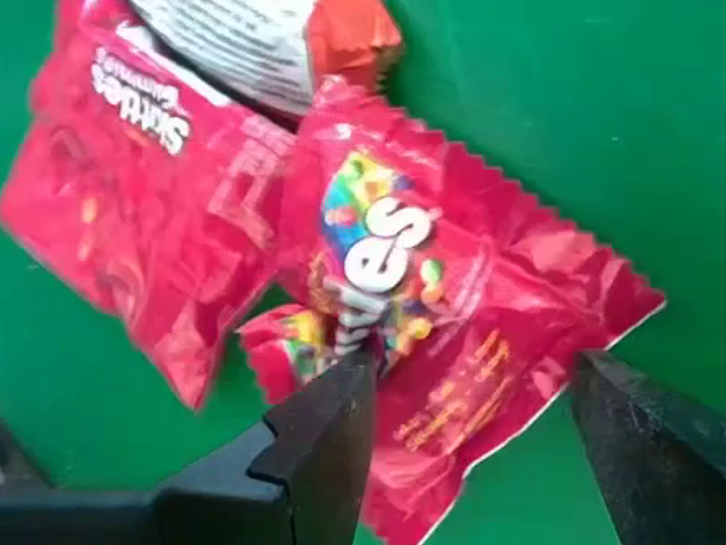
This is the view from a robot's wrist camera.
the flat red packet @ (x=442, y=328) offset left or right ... left by 0.4 inches
